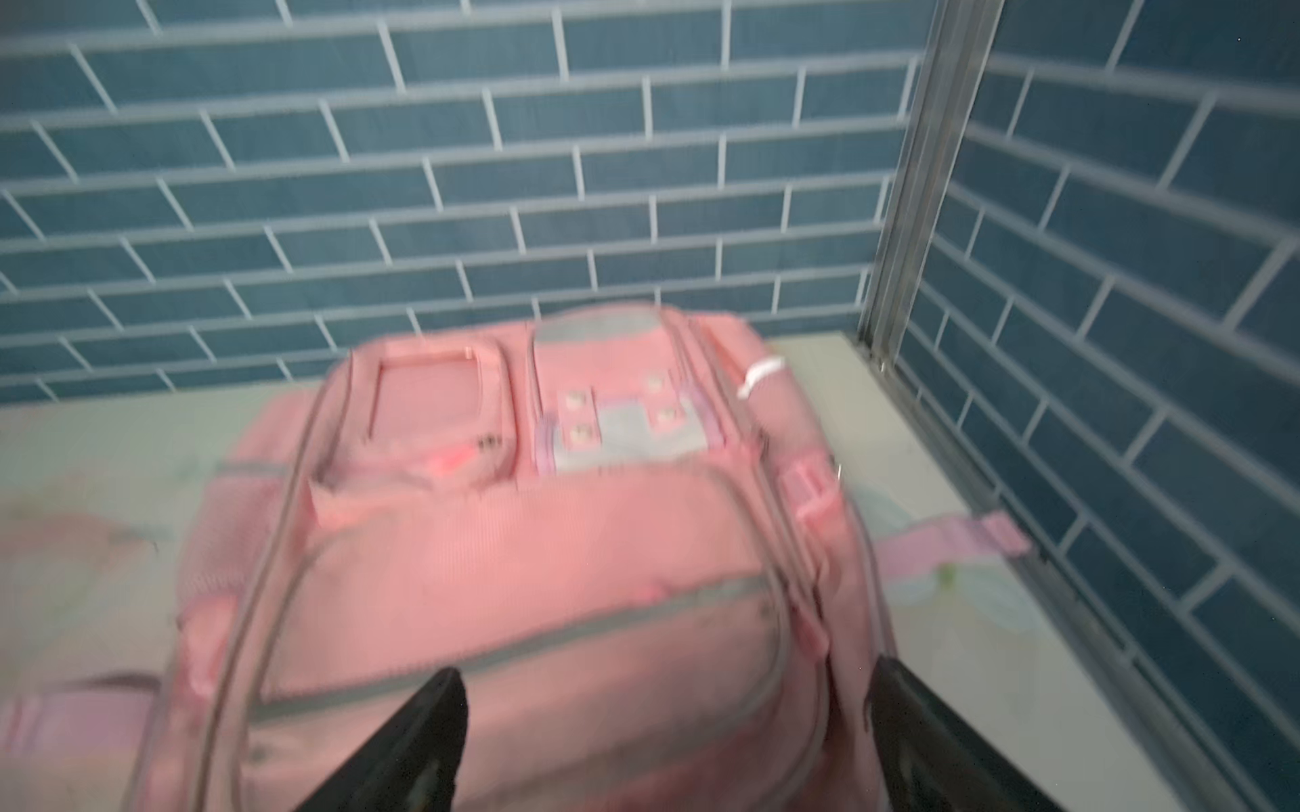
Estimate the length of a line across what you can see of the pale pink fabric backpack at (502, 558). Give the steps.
True size ≈ 35.2 cm
Edge pixels: (185, 558), (871, 558)
Size in pixels = 871 - 185 = 686 px
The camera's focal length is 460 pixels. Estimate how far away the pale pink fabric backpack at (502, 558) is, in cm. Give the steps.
Depth = focal length * true size / size in pixels = 460 * 35.2 / 686 = 23.6 cm
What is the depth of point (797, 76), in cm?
36.3
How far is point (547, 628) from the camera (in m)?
0.198
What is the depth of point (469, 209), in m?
0.416
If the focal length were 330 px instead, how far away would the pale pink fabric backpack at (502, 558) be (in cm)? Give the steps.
Depth = focal length * true size / size in pixels = 330 * 35.2 / 686 = 16.9 cm
